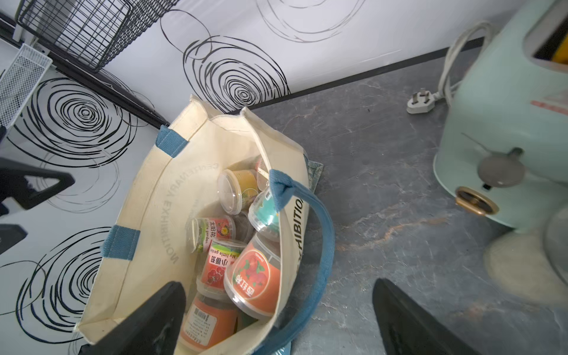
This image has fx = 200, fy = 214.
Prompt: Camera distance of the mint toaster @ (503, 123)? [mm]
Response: The camera is 146 mm from the mint toaster @ (503, 123).

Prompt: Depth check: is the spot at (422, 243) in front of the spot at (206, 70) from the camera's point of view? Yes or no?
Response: Yes

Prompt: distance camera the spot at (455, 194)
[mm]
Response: Estimated at 240 mm.

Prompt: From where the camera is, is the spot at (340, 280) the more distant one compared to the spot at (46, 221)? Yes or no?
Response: No

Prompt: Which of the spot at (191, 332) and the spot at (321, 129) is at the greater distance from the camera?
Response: The spot at (321, 129), by depth.

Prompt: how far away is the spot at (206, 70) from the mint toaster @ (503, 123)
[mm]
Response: My estimate is 599 mm.

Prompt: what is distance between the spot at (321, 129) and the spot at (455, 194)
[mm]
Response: Somewhere around 254 mm.

